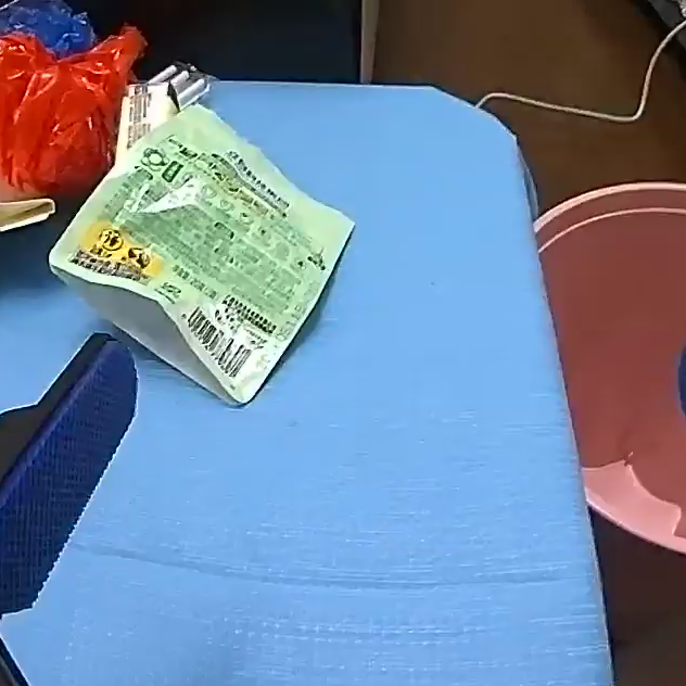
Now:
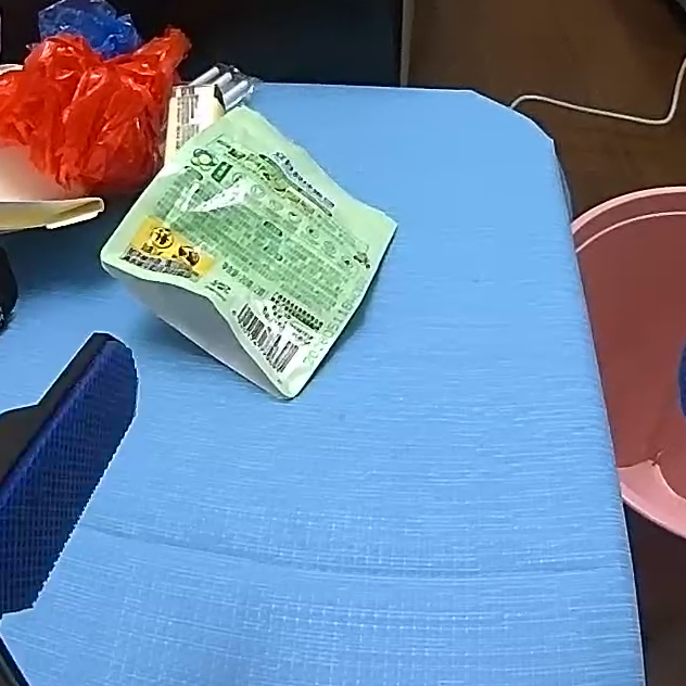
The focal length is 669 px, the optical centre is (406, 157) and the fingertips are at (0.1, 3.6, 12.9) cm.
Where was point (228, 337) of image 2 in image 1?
[179, 341]
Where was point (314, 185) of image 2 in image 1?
[268, 184]
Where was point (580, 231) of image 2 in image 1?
[544, 230]
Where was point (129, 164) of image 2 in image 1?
[81, 165]
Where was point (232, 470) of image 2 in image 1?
[184, 479]
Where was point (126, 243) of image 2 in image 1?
[75, 246]
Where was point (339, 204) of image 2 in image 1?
[293, 204]
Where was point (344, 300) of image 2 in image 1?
[298, 303]
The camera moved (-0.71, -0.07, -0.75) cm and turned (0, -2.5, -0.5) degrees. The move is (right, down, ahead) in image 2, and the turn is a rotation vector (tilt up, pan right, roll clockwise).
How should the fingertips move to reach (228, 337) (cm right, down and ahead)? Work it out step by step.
Same point in image 1: (179, 341)
Lens distortion: too large to triangulate
Depth by eye ≈ 23.6 cm
Right of the camera ≈ -6.6 cm
Down from the camera ≈ 6.7 cm
From the fingertips = (right, down, depth) − fingertips = (-6.6, 6.7, 23.6) − (0.1, 3.6, 12.9) = (-6.7, 3.1, 10.7) cm
Would closing now pinch that exact spot? no
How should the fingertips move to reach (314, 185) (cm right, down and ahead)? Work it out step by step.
Same point in image 1: (268, 184)
Lens distortion: too large to triangulate
Depth by eye ≈ 30.8 cm
Right of the camera = (x − centre x) × depth / focal length = (314 − 406) × 30.8 / 669 = -4.2 cm
Down from the camera = (y − centre y) × depth / focal length = (185 − 157) × 30.8 / 669 = 1.3 cm
From the fingertips = (right, down, depth) − fingertips = (-4.2, 1.3, 30.8) − (0.1, 3.6, 12.9) = (-4.3, -2.3, 17.9) cm
Would closing now pinch that exact spot? no
